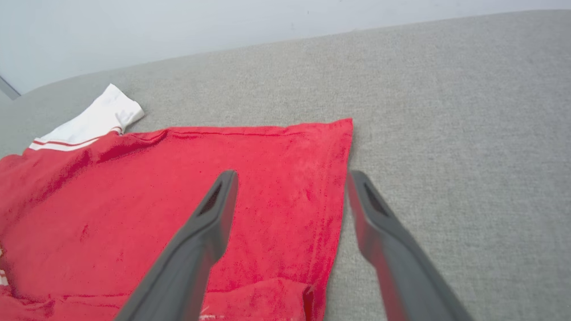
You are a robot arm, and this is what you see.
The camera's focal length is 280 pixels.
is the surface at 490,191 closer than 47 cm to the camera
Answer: yes
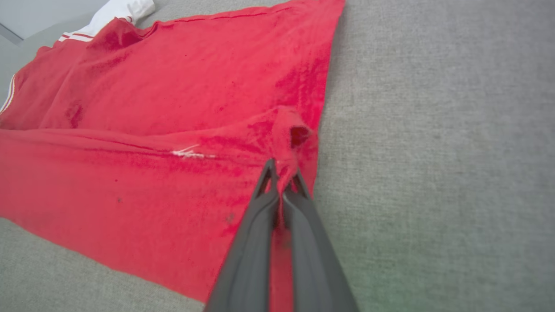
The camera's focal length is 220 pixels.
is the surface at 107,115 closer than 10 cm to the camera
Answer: no
